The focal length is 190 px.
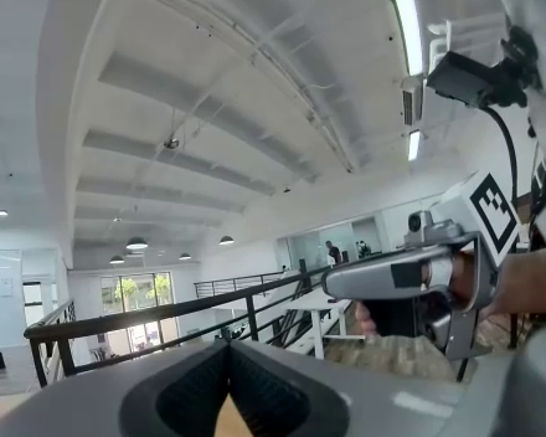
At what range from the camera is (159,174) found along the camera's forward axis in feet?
11.637

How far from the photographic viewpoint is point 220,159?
151.66 inches

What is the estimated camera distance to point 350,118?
327.6cm

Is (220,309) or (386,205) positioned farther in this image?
(220,309)

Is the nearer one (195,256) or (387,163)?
(387,163)

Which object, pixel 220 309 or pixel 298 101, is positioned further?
pixel 220 309

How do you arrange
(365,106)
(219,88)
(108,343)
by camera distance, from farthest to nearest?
1. (108,343)
2. (365,106)
3. (219,88)

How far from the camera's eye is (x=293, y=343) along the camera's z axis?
1965 millimetres

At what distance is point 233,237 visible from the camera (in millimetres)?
5982

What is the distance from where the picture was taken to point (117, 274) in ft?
14.136

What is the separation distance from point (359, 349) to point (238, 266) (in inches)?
174.23

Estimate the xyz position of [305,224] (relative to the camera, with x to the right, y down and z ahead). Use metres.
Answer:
(0.920, 0.146, 5.369)

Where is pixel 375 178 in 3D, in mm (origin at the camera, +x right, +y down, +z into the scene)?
(2675, -1088, 4880)

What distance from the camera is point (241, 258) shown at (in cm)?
570.5

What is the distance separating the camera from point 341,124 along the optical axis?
11.093 feet

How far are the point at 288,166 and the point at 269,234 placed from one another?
2.121m

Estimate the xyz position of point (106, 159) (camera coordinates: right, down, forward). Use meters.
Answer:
(-2.910, -1.227, 2.557)

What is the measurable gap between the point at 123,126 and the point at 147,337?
18.852 feet

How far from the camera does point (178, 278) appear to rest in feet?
17.374

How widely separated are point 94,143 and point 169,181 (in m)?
1.920

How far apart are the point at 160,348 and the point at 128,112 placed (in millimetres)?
2958

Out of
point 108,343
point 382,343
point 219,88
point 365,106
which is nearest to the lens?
point 382,343

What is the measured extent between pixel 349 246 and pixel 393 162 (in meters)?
2.525
